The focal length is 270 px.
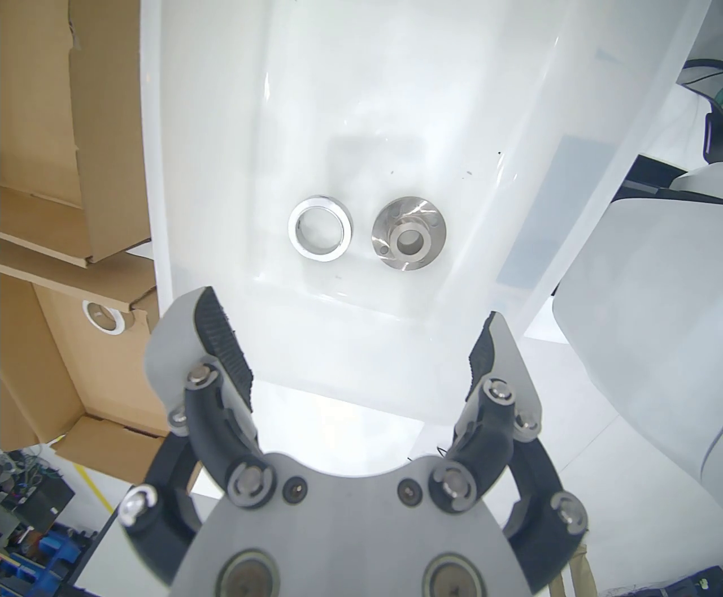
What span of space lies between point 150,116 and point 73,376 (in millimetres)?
380

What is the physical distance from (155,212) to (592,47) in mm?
333

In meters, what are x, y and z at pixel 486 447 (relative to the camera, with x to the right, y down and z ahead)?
(0.034, 0.037, 0.067)

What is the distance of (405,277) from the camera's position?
0.231 metres

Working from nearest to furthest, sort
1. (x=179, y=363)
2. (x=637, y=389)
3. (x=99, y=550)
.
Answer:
(x=179, y=363) → (x=637, y=389) → (x=99, y=550)

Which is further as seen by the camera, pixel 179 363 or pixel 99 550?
pixel 99 550

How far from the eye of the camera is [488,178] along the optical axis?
187mm

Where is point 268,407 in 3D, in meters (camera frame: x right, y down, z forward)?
(-0.104, 0.131, 0.332)

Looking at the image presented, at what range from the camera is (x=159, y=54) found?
16.8 centimetres

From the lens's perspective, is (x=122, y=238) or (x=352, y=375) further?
(x=352, y=375)

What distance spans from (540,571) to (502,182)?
208 mm

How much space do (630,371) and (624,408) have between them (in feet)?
0.127

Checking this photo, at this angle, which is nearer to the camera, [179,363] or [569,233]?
[179,363]

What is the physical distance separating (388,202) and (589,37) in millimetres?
156

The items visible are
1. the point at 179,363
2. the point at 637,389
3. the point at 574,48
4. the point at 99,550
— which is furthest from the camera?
the point at 99,550

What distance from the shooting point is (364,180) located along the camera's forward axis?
0.197m

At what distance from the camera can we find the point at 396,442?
1.126 ft

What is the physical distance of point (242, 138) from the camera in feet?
0.630

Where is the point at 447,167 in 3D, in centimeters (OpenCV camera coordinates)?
(6.7, -9.5, 18.7)

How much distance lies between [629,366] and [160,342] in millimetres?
288

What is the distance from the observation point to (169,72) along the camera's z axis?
0.571ft

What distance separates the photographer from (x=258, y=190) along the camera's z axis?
20.9 cm

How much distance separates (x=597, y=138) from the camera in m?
0.165
